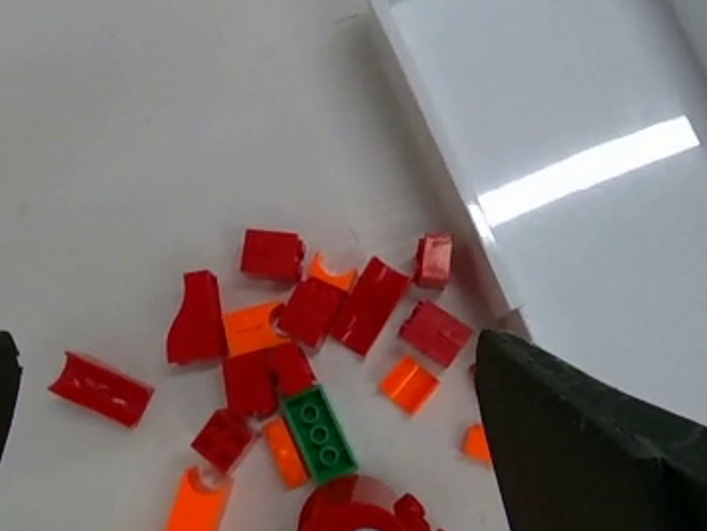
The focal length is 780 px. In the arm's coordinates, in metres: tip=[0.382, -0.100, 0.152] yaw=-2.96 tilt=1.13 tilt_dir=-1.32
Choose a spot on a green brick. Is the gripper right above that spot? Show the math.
Green brick: pixel (311, 415)
Spot straight below the gripper: (309, 393)
Offset right in the picture ≈ 0.000 m
Offset up in the picture ≈ -0.007 m
Picture right, in the arm's axes = (cos(yaw), sin(yaw)) = (cos(-2.96), sin(-2.96)) = (-0.984, -0.181)
Picture up, in the arm's axes = (-sin(yaw), cos(yaw)) = (0.181, -0.984)
Move = offset right * picture right + offset up * picture up = 0.000 * (-0.984, -0.181) + (-0.007) * (0.181, -0.984) = (-0.001, 0.007) m
New position = tip + move = (0.382, -0.100) + (-0.001, 0.007) = (0.381, -0.093) m
Distance to move = sqrt((-0.001)^2 + 0.007^2) = 0.007 m
Lined up (within 0.02 m)? 0.007 < 0.02, so yes
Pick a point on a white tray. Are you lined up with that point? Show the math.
White tray: pixel (666, 233)
Spot straight below the gripper: (309, 393)
Offset right in the picture ≈ 0.126 m
Offset up in the picture ≈ 0.053 m
Picture right, in the arm's axes = (cos(yaw), sin(yaw)) = (cos(-2.96), sin(-2.96)) = (-0.984, -0.181)
Picture up, in the arm's axes = (-sin(yaw), cos(yaw)) = (0.181, -0.984)
Move = offset right * picture right + offset up * picture up = 0.126 * (-0.984, -0.181) + 0.053 * (0.181, -0.984) = (-0.114, -0.075) m
New position = tip + move = (0.382, -0.100) + (-0.114, -0.075) = (0.268, -0.175) m
Distance to move = sqrt((-0.114)^2 + (-0.075)^2) = 0.136 m
Lined up (within 0.02 m)? 0.136 >= 0.02, so no
